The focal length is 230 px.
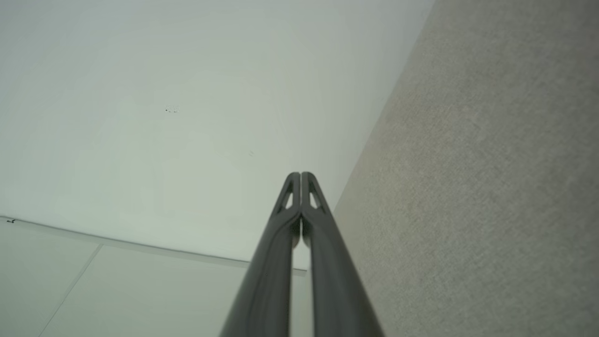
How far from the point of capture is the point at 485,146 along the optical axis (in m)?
0.172

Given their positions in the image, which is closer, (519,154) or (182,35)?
(519,154)

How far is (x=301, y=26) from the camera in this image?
513 mm

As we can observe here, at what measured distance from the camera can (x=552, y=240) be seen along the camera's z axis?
0.394ft

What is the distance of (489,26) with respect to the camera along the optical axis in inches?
7.48

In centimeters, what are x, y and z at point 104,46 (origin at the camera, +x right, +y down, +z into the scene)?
(-48.3, -29.5, 54.3)

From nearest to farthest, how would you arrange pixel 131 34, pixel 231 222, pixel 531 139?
pixel 531 139 → pixel 131 34 → pixel 231 222

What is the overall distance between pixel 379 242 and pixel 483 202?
14.3 centimetres

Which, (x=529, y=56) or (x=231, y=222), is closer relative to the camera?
(x=529, y=56)

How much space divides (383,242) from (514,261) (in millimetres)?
146

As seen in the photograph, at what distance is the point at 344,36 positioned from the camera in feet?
1.713

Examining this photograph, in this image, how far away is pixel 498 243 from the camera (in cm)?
14.8

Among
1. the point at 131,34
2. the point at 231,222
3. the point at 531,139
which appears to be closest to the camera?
the point at 531,139

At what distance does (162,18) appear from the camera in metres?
0.511

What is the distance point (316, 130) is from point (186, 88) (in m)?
0.370

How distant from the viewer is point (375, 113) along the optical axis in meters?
0.624

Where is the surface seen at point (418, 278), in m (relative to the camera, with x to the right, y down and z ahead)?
(0.111, 0.106, 0.209)

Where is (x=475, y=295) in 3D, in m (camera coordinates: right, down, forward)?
(0.125, 0.093, 0.156)

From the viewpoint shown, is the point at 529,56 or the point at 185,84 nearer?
the point at 529,56

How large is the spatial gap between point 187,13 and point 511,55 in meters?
0.595

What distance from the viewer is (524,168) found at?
142 millimetres

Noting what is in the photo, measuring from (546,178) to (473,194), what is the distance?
4.9 cm

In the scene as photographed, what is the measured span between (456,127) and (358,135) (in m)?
0.466
